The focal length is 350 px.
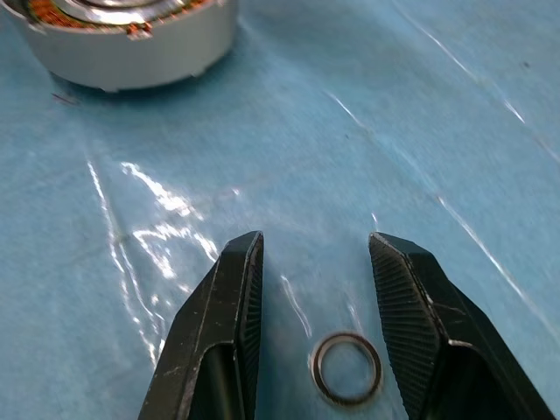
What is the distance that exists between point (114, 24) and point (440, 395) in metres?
0.146

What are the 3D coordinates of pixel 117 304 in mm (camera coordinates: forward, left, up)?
(103, 47, -27)

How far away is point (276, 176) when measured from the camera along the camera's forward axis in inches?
5.09

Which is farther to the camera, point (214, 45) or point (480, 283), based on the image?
point (214, 45)

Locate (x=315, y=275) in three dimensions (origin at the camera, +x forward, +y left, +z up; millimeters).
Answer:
(109, -13, -20)

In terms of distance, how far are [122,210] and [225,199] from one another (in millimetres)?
36

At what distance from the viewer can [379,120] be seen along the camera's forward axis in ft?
0.484

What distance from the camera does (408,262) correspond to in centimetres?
7.6

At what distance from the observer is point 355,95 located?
15.5 cm

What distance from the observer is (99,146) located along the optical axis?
0.133 meters

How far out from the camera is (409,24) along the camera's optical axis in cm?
18.7

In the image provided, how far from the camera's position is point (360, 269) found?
112 millimetres

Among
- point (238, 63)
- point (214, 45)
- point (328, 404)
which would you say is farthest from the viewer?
point (238, 63)

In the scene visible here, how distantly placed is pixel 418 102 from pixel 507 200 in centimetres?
5.7

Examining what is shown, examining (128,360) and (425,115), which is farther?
(425,115)

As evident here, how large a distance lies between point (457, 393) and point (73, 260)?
4.28 inches

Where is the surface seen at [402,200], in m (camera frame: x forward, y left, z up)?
(0.126, -0.047, 0.004)

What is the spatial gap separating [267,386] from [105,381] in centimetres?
4.3

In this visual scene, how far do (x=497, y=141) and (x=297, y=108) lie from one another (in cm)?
8.5

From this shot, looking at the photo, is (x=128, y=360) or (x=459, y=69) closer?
(x=128, y=360)

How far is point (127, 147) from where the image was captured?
0.133 meters

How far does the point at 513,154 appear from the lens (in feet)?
0.462

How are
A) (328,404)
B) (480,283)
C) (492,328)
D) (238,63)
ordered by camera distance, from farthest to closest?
1. (238,63)
2. (480,283)
3. (328,404)
4. (492,328)
